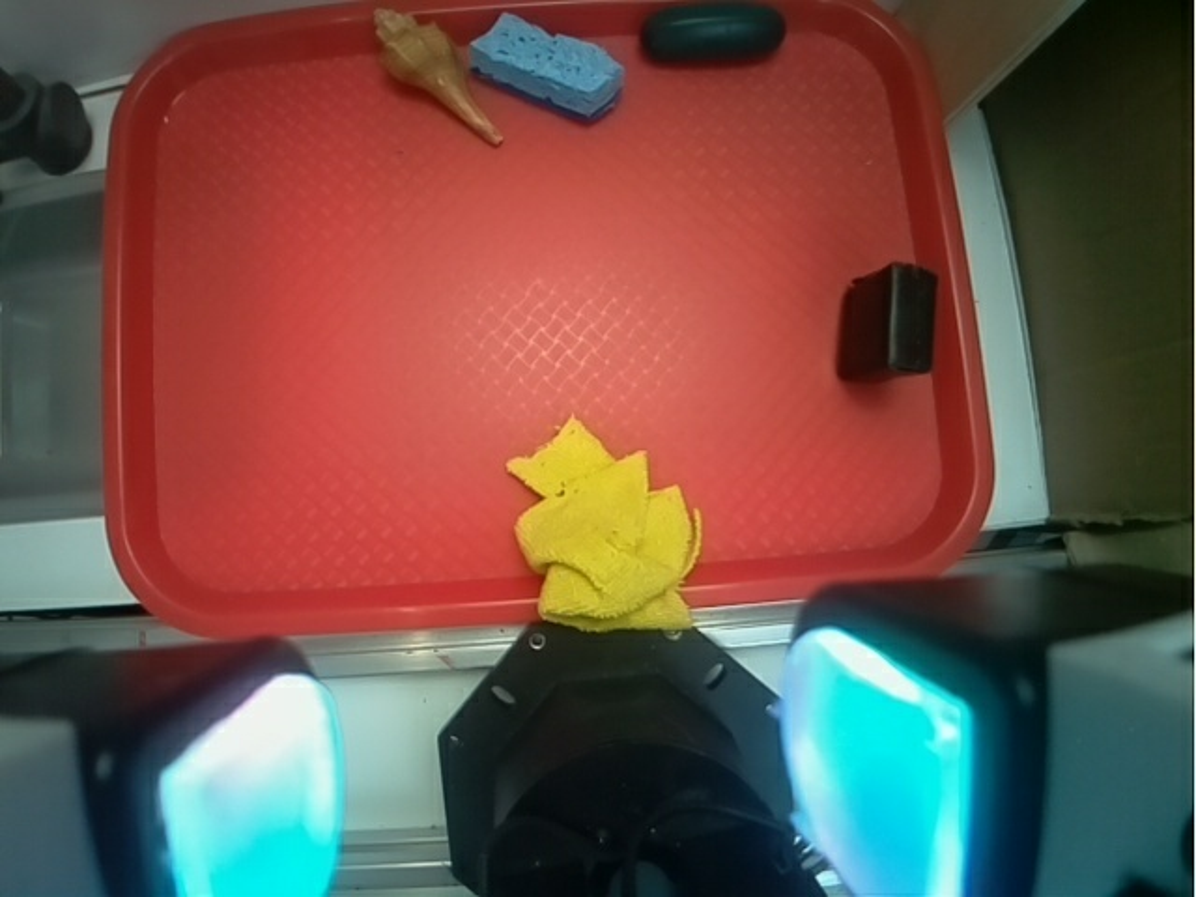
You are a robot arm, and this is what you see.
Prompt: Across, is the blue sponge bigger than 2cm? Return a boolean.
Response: true

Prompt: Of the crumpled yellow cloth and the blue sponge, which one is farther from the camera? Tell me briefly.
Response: The blue sponge sits farther back.

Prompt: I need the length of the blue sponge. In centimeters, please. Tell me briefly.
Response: I'd put the blue sponge at 7.7cm.

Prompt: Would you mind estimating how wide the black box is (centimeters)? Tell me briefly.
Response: 4.3cm or so.

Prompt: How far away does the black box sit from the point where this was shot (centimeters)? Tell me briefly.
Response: Around 27.5cm.

